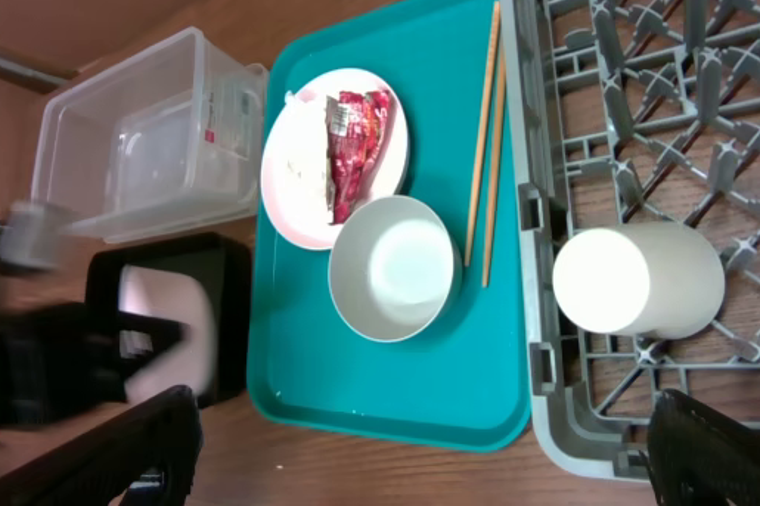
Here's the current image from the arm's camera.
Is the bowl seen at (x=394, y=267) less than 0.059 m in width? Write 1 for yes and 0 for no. 0
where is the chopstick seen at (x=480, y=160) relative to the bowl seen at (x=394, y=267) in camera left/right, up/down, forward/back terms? Right 0.075 m, then up 0.094 m, then back 0.026 m.
